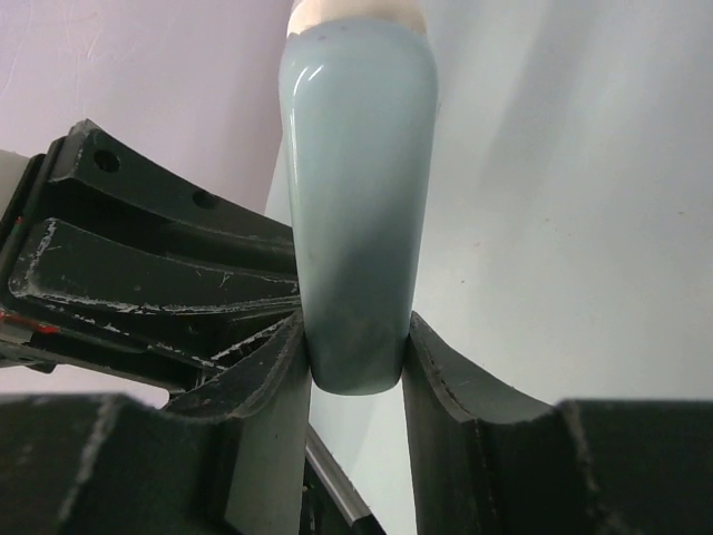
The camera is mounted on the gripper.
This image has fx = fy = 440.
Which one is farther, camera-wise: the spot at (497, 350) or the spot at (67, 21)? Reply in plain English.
Farther: the spot at (67, 21)
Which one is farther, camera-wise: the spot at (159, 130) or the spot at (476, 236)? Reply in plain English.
Farther: the spot at (159, 130)
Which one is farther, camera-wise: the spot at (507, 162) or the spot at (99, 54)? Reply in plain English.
Farther: the spot at (99, 54)
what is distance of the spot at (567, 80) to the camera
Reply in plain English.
The depth is 10 inches.
